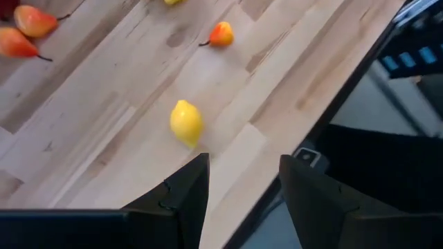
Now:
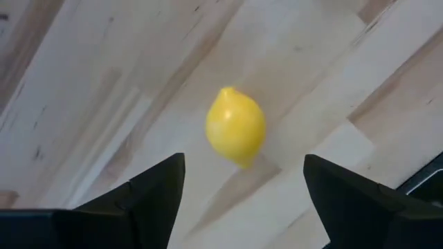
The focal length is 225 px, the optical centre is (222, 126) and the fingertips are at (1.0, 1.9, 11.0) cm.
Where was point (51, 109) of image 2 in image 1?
[66, 116]
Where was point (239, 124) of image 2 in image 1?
[189, 119]
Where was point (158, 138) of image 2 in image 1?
[138, 134]
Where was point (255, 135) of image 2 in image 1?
[198, 124]
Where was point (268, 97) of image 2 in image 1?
[204, 109]
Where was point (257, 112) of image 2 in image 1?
[199, 114]
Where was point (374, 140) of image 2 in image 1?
[266, 134]
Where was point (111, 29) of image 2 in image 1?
[115, 70]
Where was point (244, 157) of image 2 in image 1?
[193, 140]
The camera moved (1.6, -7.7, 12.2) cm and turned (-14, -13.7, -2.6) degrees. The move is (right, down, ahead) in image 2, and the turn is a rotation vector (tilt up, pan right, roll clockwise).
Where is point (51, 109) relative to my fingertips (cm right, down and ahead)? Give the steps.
In image 1: (66, 116)
Lens distortion: small
Corrected for the turn = (66, 116) rotated by (14, 13.7, 2.6) degrees = (133, 58)
Disparity in x = 133 - 51 = 82 px
Pixels from centre = 133 - 222 = -89 px
Depth = (focal length * move right - pixels from centre * move ahead) / disparity = (225 * 1.6 - (-89) * 12.2) / 82 = (360 - (-1085.8)) / 82 = 1445.8 / 82 = 17.6 cm
Right of the camera ≈ -13.6 cm
Down from the camera ≈ -1.3 cm
Offset = (right, down, depth) - fingertips = (-13.6, -1.3, 17.6) - (1.0, 1.9, 11.0) = (-14.6, -3.2, 6.6) cm
Between the fingers? no
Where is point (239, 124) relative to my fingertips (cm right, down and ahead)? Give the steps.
In image 1: (189, 119)
Lens distortion: small
Corrected for the turn = (189, 119) rotated by (14, 13.7, 2.6) degrees = (245, 62)
Disparity in y = 62 - 124 = -62 px
Pixels from centre = 62 - 126 = -64 px
Depth = (focal length * move down - pixels from centre * move ahead) / disparity = (225 * (-7.7) - (-64) * 12.2) / (-62) = (-1732.5 - (-780.8)) / (-62) = -951.7 / (-62) = 15.4 cm
Right of the camera = (x - centre x) * depth / focal length = (239 - 222) * 15.4 / 225 = 1.2 cm
Down from the camera = (y - centre y) * depth / focal length = (124 - 126) * 15.4 / 225 = -0.1 cm
Offset = (right, down, depth) - fingertips = (1.2, -0.1, 15.4) - (1.0, 1.9, 11.0) = (0.2, -2.0, 4.4) cm
Between the fingers? no
